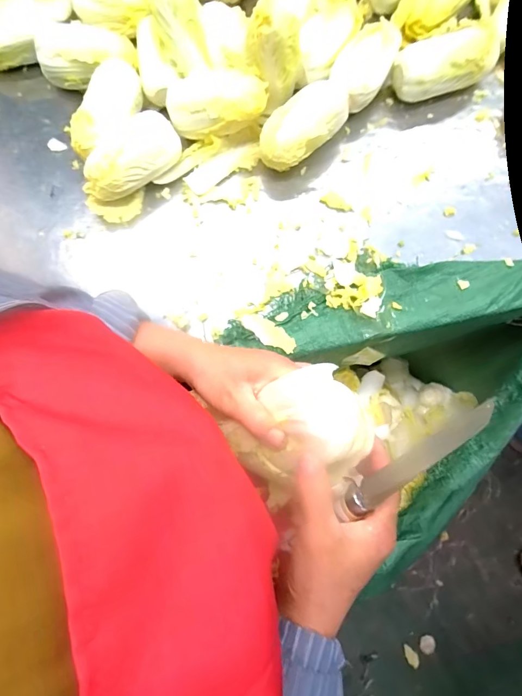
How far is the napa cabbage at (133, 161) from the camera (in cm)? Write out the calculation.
Edges: (86, 189), (175, 130)
Real size: about 14.2 cm
Size in pixels = sqrt((175 - 86)^2 + (189 - 130)^2) = 107 px
Focal length: about 390 px
Distance from the camera = focal length * real size / size in pixels = 390 * 14.2 / 107 = 51.8 cm
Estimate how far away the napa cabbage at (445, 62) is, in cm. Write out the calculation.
Edges: (390, 81), (500, 45)
Real size: about 16.6 cm
Size in pixels = sqrt((500 - 390)^2 + (81 - 45)^2) = 116 px
Distance from the camera = focal length * real size / size in pixels = 390 * 16.6 / 116 = 55.8 cm
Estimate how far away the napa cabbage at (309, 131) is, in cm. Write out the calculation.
Edges: (260, 159), (345, 90)
Real size: about 15.0 cm
Size in pixels = sqrt((345 - 260)^2 + (159 - 90)^2) = 109 px
Distance from the camera = focal length * real size / size in pixels = 390 * 15.0 / 109 = 53.7 cm
